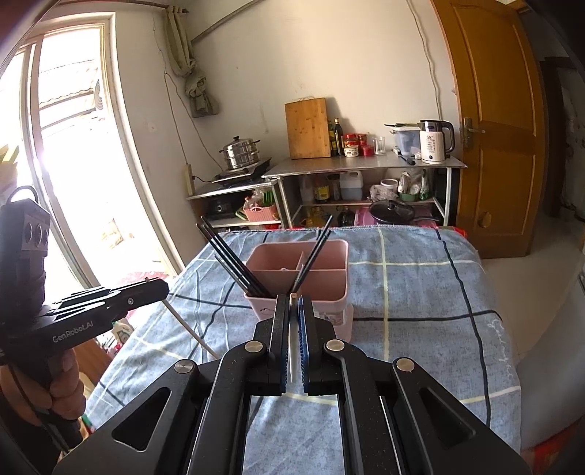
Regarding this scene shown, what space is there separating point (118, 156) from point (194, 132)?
2.119ft

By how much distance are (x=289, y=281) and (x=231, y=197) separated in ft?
4.64

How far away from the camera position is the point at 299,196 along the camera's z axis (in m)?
1.65

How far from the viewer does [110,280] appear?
2.19m

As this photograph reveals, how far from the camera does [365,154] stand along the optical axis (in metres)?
1.36

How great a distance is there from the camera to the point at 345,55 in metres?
1.11

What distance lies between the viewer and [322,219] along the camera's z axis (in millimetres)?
1720

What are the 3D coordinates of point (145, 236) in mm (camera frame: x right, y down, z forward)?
(-1140, -66, 1500)

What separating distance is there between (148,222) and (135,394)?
1345mm

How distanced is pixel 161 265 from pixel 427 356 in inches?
95.83

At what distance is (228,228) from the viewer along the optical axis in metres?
1.82

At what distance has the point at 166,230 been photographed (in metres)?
1.40

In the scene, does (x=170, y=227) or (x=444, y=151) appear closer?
(x=444, y=151)

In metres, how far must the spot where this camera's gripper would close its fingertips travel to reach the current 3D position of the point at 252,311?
0.32

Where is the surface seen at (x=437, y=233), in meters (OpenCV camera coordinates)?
(0.377, -0.031, 0.490)

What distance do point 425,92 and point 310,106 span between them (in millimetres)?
845

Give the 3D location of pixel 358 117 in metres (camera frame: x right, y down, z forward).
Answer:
(0.472, -0.901, 1.346)

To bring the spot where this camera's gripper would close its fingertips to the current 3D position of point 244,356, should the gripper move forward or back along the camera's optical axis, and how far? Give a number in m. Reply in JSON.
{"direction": "back", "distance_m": 0.058}

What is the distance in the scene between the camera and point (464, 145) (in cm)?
91.2

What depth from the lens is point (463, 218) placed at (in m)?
1.15

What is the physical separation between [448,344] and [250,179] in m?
1.39

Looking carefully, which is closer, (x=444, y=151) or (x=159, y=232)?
(x=444, y=151)

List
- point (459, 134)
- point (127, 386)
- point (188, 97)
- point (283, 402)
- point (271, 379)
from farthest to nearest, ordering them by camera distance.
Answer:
point (188, 97), point (459, 134), point (127, 386), point (283, 402), point (271, 379)

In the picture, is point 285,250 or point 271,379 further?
point 285,250

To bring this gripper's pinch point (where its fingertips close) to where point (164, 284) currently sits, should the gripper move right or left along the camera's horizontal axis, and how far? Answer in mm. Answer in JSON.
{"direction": "left", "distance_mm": 112}

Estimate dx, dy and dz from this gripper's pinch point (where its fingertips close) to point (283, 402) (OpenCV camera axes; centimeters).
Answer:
(-1.1, 18.6, 13.4)

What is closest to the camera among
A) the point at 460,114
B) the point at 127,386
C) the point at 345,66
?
the point at 127,386
